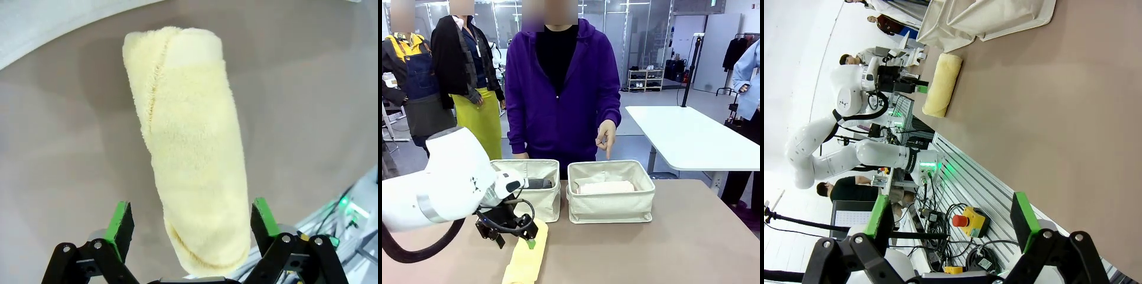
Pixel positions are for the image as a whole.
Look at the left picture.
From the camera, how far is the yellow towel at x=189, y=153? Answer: 14.6 centimeters
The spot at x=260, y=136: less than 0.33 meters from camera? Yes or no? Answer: Yes
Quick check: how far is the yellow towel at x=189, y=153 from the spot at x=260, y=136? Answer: 11.8 centimeters
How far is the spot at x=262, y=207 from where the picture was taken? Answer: 12.3 centimeters
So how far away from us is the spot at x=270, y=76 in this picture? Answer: 22.1 centimeters
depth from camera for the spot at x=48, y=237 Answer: 19.5 centimeters
